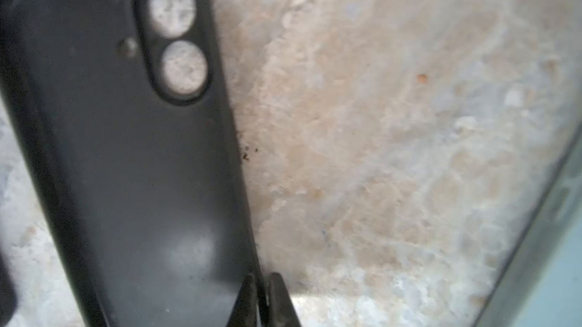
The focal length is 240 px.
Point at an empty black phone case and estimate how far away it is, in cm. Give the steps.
Position in the image: (116, 145)
Endpoints: (37, 193), (236, 137)
Size in pixels = sqrt((236 - 37)**2 + (193 - 137)**2) = 207 px
Actual size ~ 8.1 cm
Depth = focal length * actual size / size in pixels = 240 * 8.1 / 207 = 9.4 cm
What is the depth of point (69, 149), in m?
0.091
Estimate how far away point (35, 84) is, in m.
0.087
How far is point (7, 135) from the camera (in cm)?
9.2
